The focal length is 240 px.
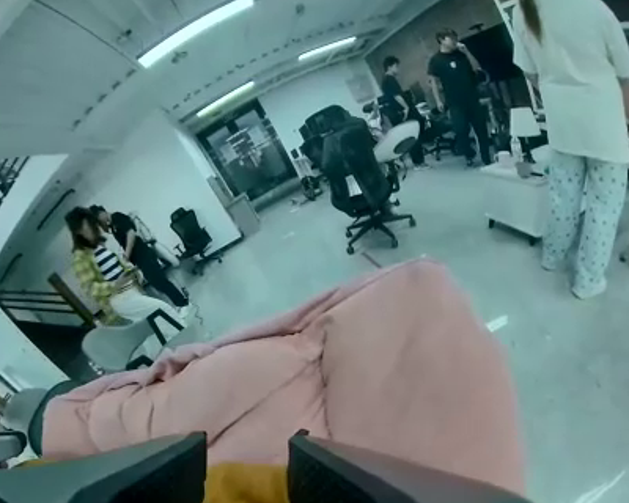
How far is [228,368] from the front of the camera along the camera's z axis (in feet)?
0.637

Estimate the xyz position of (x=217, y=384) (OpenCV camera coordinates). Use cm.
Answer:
(-8.7, 12.3, 18.6)

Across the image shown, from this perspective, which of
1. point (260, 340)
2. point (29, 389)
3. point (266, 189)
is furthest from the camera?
point (266, 189)

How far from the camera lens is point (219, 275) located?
3215mm

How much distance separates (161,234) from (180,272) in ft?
2.500

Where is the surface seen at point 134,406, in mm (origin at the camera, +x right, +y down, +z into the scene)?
(-209, 178, 188)

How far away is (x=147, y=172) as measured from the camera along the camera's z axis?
3386 millimetres

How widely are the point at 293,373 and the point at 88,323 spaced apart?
467.5 centimetres

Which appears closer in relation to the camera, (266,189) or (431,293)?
(431,293)

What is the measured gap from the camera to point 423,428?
13.5 cm

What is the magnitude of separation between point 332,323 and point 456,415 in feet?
0.378

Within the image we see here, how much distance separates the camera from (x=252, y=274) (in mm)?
2763

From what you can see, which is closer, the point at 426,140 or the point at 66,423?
the point at 66,423

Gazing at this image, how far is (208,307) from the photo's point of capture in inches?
97.31

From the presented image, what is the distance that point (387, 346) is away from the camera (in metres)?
0.169

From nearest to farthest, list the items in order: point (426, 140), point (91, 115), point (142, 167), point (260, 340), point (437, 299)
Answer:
point (437, 299), point (260, 340), point (91, 115), point (142, 167), point (426, 140)

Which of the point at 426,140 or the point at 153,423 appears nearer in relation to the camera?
the point at 153,423

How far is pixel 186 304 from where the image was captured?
7.872 ft

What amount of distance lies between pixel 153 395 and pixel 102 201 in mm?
4579

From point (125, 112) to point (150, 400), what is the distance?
13.522 ft

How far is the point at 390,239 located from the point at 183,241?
3174 millimetres

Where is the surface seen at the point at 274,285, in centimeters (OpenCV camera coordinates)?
(-38.0, 32.1, 229.3)

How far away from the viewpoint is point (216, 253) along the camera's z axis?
3998mm
